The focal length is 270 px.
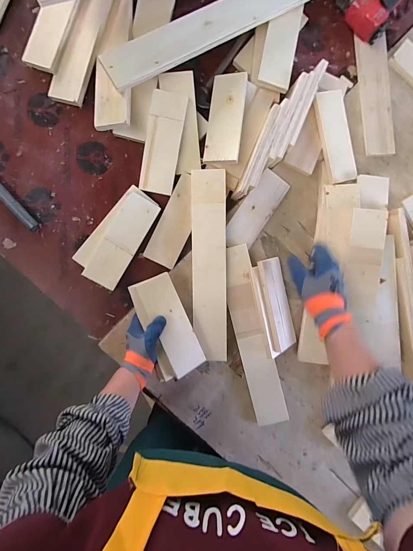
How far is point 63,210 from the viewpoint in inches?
22.14

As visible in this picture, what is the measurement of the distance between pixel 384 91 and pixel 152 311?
0.76 metres

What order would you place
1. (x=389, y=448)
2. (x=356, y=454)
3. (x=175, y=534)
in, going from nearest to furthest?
1. (x=175, y=534)
2. (x=389, y=448)
3. (x=356, y=454)

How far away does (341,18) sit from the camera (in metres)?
0.65

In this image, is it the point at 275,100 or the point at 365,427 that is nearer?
the point at 365,427

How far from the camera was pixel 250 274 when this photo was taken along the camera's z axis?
57.6cm

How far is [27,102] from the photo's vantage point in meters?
0.54

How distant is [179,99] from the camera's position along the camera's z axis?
1.786 feet

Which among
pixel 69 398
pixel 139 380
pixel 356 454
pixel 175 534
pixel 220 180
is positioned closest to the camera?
pixel 175 534

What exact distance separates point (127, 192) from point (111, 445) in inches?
17.85

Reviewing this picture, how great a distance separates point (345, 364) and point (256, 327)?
0.668 ft

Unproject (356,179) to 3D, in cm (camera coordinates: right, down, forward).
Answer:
(34.4, -22.2, 62.2)

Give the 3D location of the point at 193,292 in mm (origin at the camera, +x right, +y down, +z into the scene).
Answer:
(-27, 37, 580)

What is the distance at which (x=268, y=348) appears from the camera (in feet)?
1.90

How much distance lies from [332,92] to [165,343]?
2.111ft

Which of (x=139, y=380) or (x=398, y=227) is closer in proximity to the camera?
(x=139, y=380)

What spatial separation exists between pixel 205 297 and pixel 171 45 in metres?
0.50

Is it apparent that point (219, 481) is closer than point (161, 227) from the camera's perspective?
Yes

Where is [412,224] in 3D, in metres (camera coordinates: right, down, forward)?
(0.500, -0.124, 0.657)

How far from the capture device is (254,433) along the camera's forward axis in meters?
0.63

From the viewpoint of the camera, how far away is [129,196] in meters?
0.55

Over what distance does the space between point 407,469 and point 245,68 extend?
74.7cm

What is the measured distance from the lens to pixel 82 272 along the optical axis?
1.799 ft
